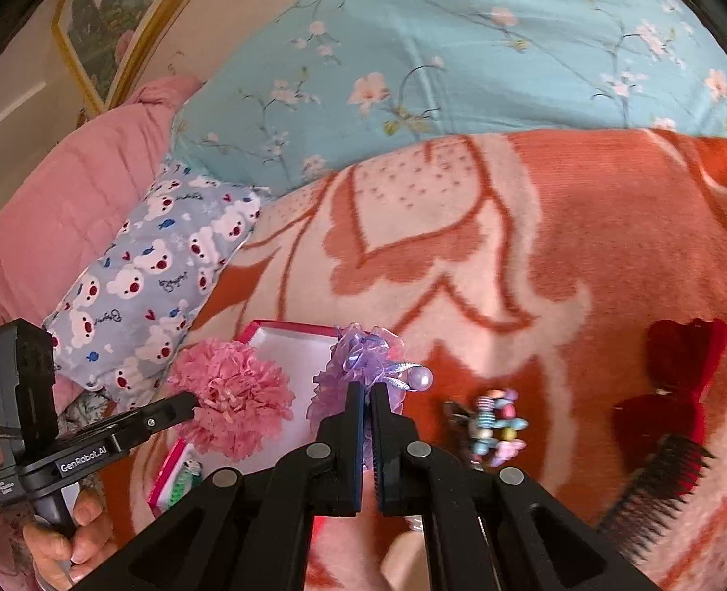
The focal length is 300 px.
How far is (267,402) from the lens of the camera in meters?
0.18

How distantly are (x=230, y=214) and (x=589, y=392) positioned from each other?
631 mm

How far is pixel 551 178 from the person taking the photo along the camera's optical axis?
286mm

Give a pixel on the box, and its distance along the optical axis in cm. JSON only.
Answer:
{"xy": [279, 327], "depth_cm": 35.1}

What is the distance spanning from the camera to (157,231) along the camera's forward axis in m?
0.47

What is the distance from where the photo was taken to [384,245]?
375mm

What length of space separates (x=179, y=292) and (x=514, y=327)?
519 mm

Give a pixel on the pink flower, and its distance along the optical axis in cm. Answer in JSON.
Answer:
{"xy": [235, 398], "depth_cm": 18.0}

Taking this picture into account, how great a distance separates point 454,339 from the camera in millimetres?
261

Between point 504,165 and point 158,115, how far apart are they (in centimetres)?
82.4

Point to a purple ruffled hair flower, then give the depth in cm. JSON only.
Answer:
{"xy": [357, 363], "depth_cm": 14.3}

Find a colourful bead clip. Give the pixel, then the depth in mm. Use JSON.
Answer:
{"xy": [497, 430], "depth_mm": 193}

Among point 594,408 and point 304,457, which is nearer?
point 304,457

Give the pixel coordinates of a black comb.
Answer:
[652,486]

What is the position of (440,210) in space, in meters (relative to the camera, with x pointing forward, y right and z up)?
(0.361, 0.096, 0.106)

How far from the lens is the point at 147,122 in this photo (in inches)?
21.33

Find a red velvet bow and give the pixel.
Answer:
[676, 383]

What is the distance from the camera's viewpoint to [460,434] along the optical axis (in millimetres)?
193

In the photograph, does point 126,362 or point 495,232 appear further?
point 126,362

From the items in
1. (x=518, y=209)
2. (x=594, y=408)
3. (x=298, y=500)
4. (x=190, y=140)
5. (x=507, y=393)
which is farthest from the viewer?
(x=190, y=140)

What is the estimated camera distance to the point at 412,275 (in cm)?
32.8

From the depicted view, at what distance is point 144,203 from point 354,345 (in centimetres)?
60.6

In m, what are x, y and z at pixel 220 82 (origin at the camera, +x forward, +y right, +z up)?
(0.446, -0.283, 0.431)
